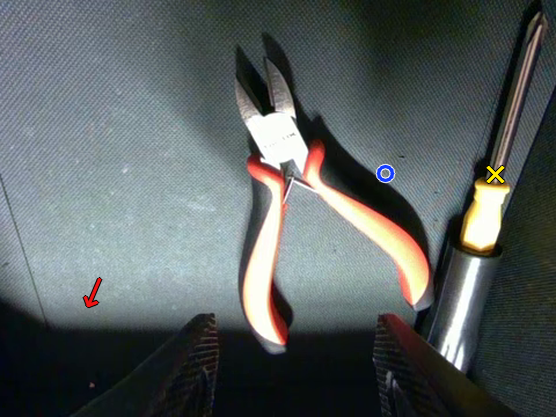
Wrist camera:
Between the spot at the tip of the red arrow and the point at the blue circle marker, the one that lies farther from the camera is the spot at the tip of the red arrow.
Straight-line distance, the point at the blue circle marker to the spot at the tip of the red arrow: 4.9 inches.
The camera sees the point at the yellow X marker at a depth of 4.9 inches.
